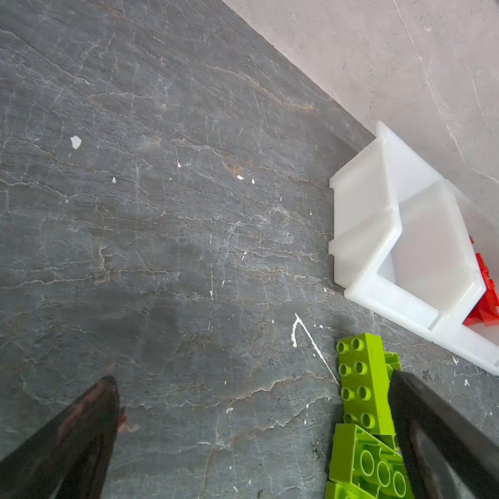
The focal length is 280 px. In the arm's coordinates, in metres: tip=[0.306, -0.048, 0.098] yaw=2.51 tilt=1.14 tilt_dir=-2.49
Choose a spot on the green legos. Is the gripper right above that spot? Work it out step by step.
Green legos: at (363, 379)
Spot straight below the gripper: (174, 416)
Offset right in the picture ≈ 0.132 m
Offset up in the picture ≈ 0.023 m
Picture right, in the arm's axes = (cos(yaw), sin(yaw)) = (cos(2.51), sin(2.51)) = (-0.807, 0.590)
Picture up, in the arm's axes = (-sin(yaw), cos(yaw)) = (-0.590, -0.807)
Move = offset right × picture right + offset up × picture up = 0.132 × (-0.807, 0.590) + 0.023 × (-0.590, -0.807) = (-0.120, 0.059) m
Target = tip + move = (0.306, -0.048) + (-0.120, 0.059) = (0.186, 0.011) m
Length of the move = √((-0.120)² + 0.059²) = 0.134 m
Lined up (within 0.02 m)? 0.134 ≥ 0.02, so no
